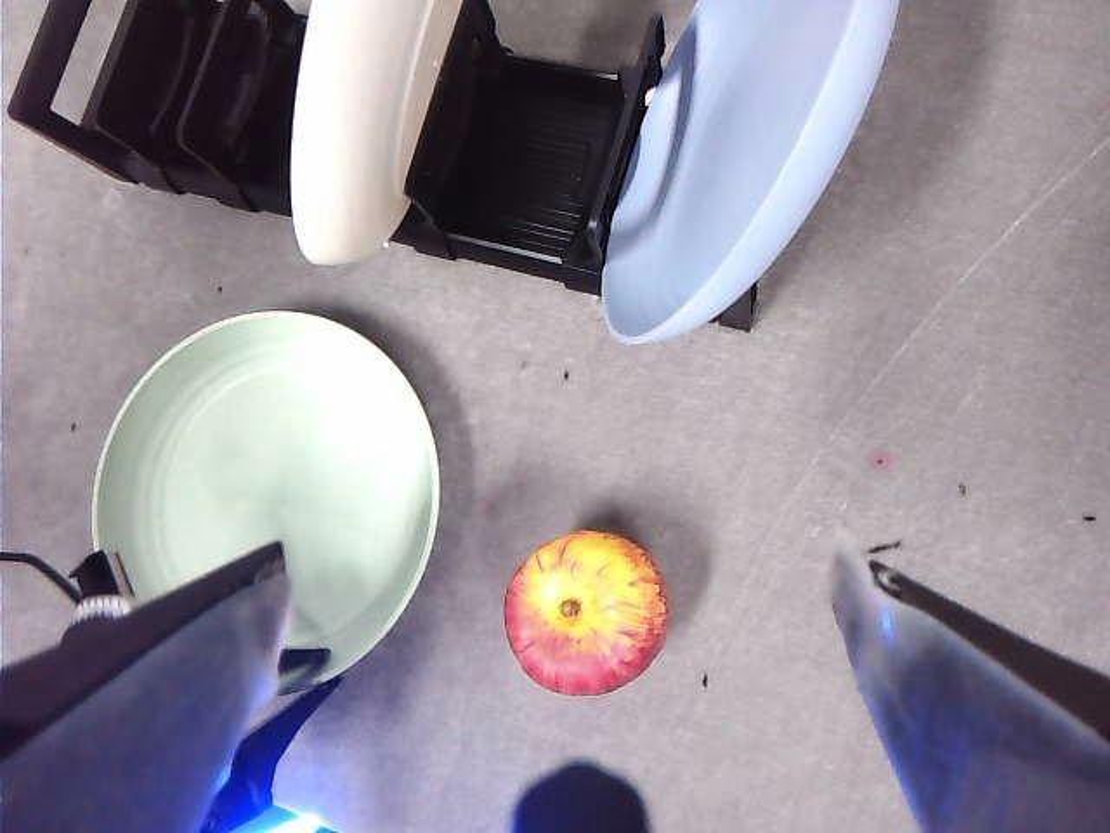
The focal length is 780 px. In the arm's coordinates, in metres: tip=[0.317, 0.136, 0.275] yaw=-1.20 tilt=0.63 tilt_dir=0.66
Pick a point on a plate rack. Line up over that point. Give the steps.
Plate rack: at (522, 165)
Spot straight below the gripper: (663, 583)
Offset right in the image ~ -0.073 m
Offset up in the image ~ 0.220 m
Image right, in the arm's axes = (cos(yaw), sin(yaw)) = (cos(-1.20), sin(-1.20)) = (0.362, -0.932)
Image up, in the arm's axes = (-sin(yaw), cos(yaw)) = (0.932, 0.362)
Move = offset right * image right + offset up * image up = -0.073 * (0.362, -0.932) + 0.220 * (0.932, 0.362) = (0.179, 0.148) m
New position = tip + move = (0.317, 0.136) + (0.179, 0.148) = (0.496, 0.284) m
Length of the move = sqrt(0.179**2 + 0.148**2) = 0.232 m
Lined up before moving (within 0.02 m)? 0.232 >= 0.02, so no
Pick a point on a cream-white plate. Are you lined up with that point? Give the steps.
Cream-white plate: at (366, 122)
Spot straight below the gripper: (663, 583)
Offset right in the image ~ -0.092 m
Offset up in the image ~ 0.157 m
Image right, in the arm's axes = (cos(yaw), sin(yaw)) = (cos(-1.20), sin(-1.20)) = (0.362, -0.932)
Image up, in the arm's axes = (-sin(yaw), cos(yaw)) = (0.932, 0.362)
Move = offset right * image right + offset up * image up = -0.092 * (0.362, -0.932) + 0.157 * (0.932, 0.362) = (0.113, 0.143) m
New position = tip + move = (0.317, 0.136) + (0.113, 0.143) = (0.430, 0.279) m
Length of the move = sqrt(0.113**2 + 0.143**2) = 0.182 m
Lined up (within 0.02 m)? 0.182 >= 0.02, so no
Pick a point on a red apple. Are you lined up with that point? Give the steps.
Red apple: at (588, 611)
Spot straight below the gripper: (663, 583)
Offset right in the image ~ -0.030 m
Offset up in the image ~ -0.012 m
Image right, in the arm's axes = (cos(yaw), sin(yaw)) = (cos(-1.20), sin(-1.20)) = (0.362, -0.932)
Image up, in the arm's axes = (-sin(yaw), cos(yaw)) = (0.932, 0.362)
Move = offset right * image right + offset up * image up = -0.030 * (0.362, -0.932) + (-0.012) * (0.932, 0.362) = (-0.022, 0.024) m
New position = tip + move = (0.317, 0.136) + (-0.022, 0.024) = (0.295, 0.160) m
Length of the move = sqrt((-0.022)**2 + 0.024**2) = 0.033 m
Lined up (within 0.02 m)? 0.033 >= 0.02, so no
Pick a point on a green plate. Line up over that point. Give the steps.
Green plate: at (262, 471)
Spot straight below the gripper: (663, 583)
Offset right in the image ~ -0.222 m
Offset up in the image ~ 0.060 m
Image right, in the arm's axes = (cos(yaw), sin(yaw)) = (cos(-1.20), sin(-1.20)) = (0.362, -0.932)
Image up, in the arm's axes = (-sin(yaw), cos(yaw)) = (0.932, 0.362)
Move = offset right * image right + offset up * image up = -0.222 * (0.362, -0.932) + 0.060 * (0.932, 0.362) = (-0.024, 0.229) m
New position = tip + move = (0.317, 0.136) + (-0.024, 0.229) = (0.293, 0.365) m
Length of the move = sqrt((-0.024)**2 + 0.229**2) = 0.230 m
Lined up before moving (within 0.02 m)? 0.230 >= 0.02, so no
